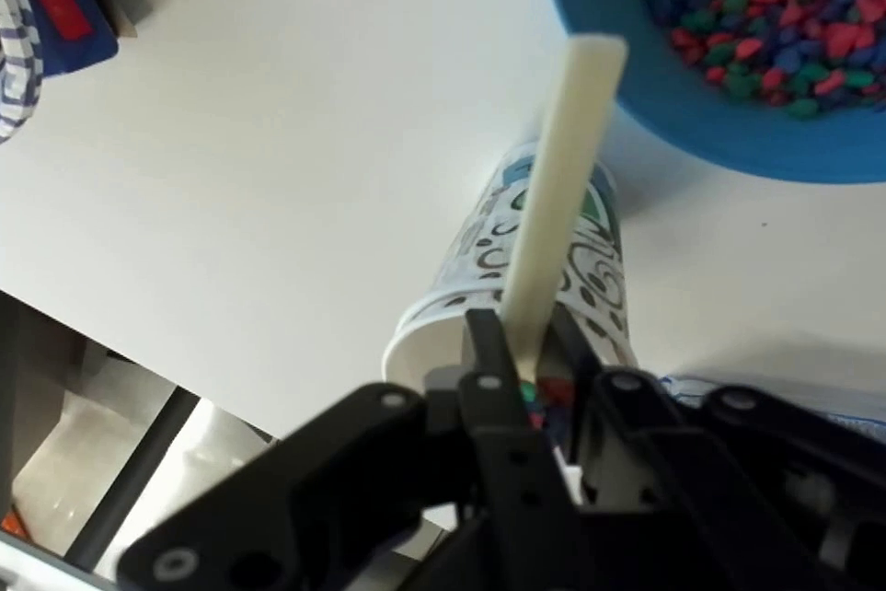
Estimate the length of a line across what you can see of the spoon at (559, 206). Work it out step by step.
Real size ≈ 1.2 cm
Edges: (526, 197), (580, 212)
Size in the image = √((580 − 526)² + (212 − 197)²) = 56 px
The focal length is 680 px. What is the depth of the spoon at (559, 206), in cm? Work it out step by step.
Distance from the camera = focal length × real size ÷ size in the image = 680 × 1.2 ÷ 56 = 14.6 cm
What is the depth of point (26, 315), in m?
1.22
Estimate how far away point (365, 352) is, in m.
0.45
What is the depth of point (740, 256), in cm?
31.2
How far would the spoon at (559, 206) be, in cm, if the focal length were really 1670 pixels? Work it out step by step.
Distance from the camera = focal length × real size ÷ size in the image = 1670 × 1.2 ÷ 56 = 35.8 cm
